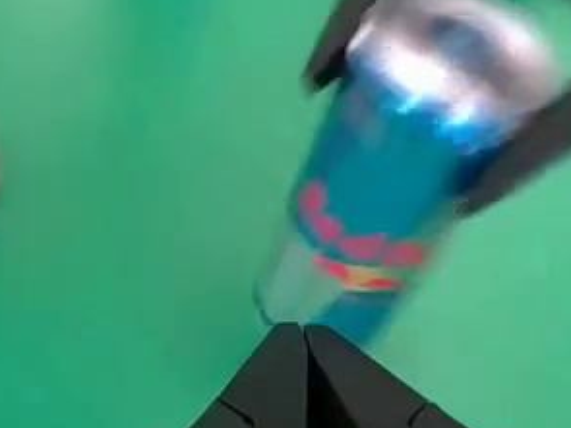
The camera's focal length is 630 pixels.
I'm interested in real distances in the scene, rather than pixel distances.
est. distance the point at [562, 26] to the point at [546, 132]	39.5 cm
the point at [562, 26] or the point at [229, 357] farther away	The point at [562, 26]
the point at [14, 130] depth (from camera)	33.6 cm
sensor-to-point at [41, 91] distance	35.5 cm
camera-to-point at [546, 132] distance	15.4 cm
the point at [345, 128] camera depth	17.5 cm
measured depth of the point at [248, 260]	32.6 cm
